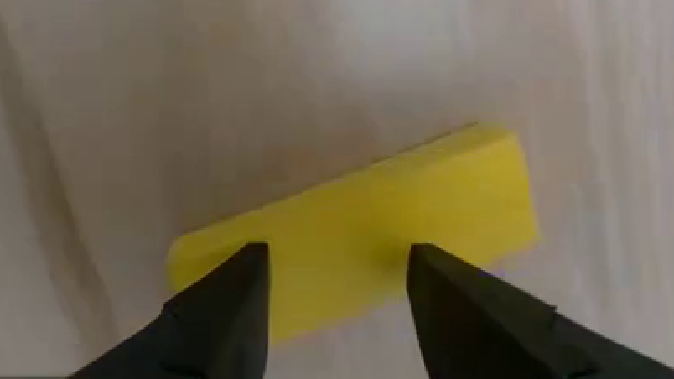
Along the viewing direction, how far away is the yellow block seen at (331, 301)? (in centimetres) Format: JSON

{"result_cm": 11.7}

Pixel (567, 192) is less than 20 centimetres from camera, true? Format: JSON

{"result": true}

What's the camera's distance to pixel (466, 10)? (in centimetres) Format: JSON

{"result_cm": 11.2}

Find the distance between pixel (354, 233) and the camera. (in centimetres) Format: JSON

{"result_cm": 11.4}

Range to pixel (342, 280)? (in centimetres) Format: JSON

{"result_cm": 11.6}

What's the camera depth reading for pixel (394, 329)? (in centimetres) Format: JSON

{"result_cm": 13.4}

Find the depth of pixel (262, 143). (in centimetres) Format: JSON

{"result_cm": 11.4}

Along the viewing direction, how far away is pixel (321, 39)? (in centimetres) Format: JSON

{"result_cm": 10.9}

